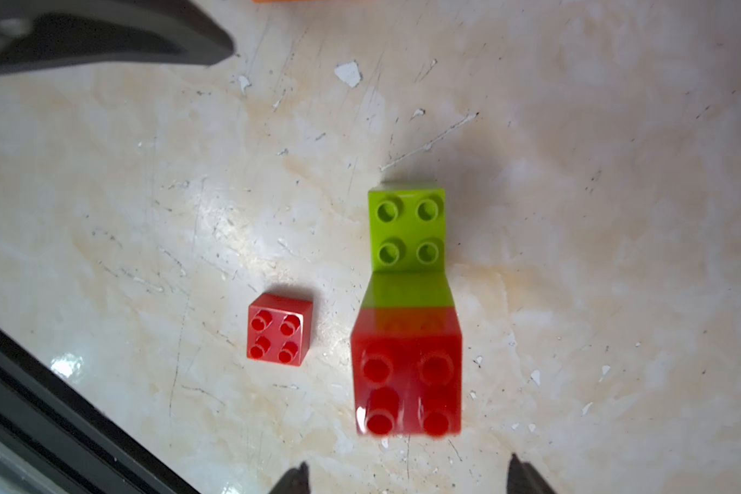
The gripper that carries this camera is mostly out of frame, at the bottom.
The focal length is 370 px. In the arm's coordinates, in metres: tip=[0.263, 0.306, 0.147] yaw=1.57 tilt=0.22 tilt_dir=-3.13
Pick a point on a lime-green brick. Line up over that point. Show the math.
Lime-green brick: at (407, 212)
Going straight down, the gripper lands at: (411, 311)
Offset right in the picture ≈ -0.001 m
Offset up in the picture ≈ 0.060 m
Picture right, in the arm's axes = (cos(yaw), sin(yaw)) = (cos(1.57), sin(1.57)) = (0.001, 1.000)
Picture up, in the arm's axes = (-sin(yaw), cos(yaw)) = (-1.000, 0.001)
Move = offset right * picture right + offset up * picture up = -0.001 * (0.001, 1.000) + 0.060 * (-1.000, 0.001) = (-0.060, -0.001) m
New position = tip + move = (0.263, 0.306) + (-0.060, -0.001) = (0.203, 0.305) m
Distance to move = sqrt((-0.060)^2 + (-0.001)^2) = 0.060 m
Lined up to begin with (within 0.02 m)? 0.060 >= 0.02, so no
